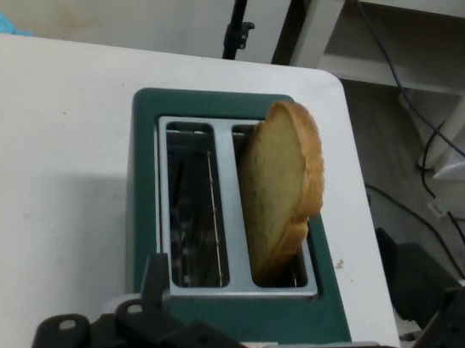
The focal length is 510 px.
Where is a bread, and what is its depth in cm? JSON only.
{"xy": [280, 169], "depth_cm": 34.5}
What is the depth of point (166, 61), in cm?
67.5
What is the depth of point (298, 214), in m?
0.32
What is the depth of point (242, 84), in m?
0.67
